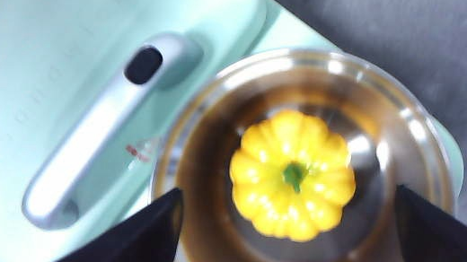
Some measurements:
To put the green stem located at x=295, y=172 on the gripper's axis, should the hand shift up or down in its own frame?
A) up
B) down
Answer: B)
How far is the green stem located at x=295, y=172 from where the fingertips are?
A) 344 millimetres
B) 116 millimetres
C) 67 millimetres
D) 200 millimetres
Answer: B)
